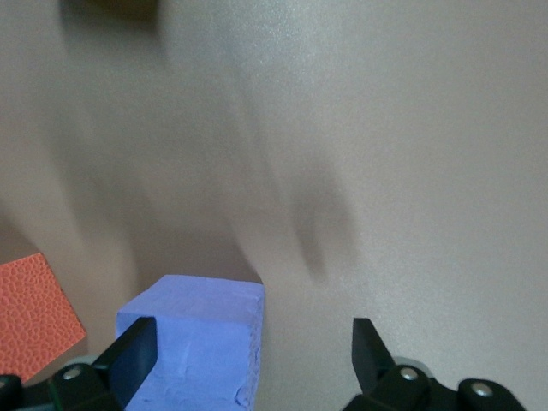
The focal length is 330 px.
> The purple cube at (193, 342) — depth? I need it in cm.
14.3
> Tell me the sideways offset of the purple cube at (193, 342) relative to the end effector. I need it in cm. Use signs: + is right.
-2.6
